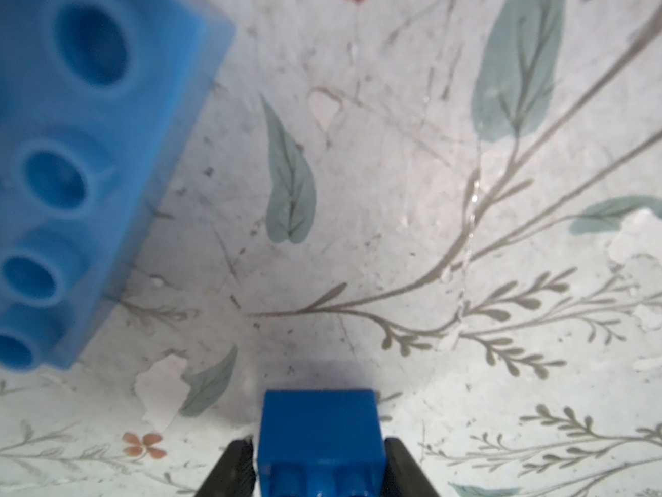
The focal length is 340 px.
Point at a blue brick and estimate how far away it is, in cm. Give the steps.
Position in the image: (322, 446)
Endpoints: (258, 467), (385, 465)
Size in the image = sqrt((385 - 258)^2 + (467 - 465)^2) = 127 px
Real size: about 3.0 cm
Distance = focal length * real size / size in the image = 340 * 3.0 / 127 = 8.0 cm
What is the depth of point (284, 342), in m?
0.085
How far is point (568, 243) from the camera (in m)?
0.072
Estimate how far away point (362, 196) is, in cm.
6.6
